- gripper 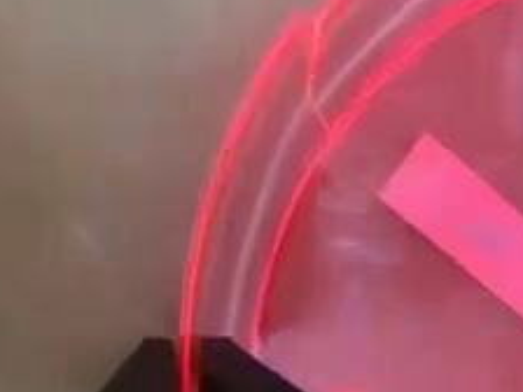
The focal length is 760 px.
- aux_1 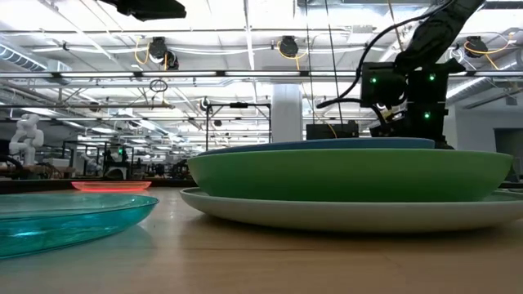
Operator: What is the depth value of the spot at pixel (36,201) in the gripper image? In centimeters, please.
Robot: 9.5 centimetres
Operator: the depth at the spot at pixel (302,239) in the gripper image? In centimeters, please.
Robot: 11.2 centimetres
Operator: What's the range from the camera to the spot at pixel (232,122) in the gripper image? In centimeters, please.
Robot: 10.6 centimetres
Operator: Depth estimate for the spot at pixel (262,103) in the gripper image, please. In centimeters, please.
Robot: 10.7 centimetres
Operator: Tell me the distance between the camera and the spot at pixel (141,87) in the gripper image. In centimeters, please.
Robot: 9.9 centimetres
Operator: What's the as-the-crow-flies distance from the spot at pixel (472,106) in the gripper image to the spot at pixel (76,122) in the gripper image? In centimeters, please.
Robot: 5.9 centimetres
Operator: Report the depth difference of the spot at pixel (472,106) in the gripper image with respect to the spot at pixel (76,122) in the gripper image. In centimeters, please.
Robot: 2.3 centimetres
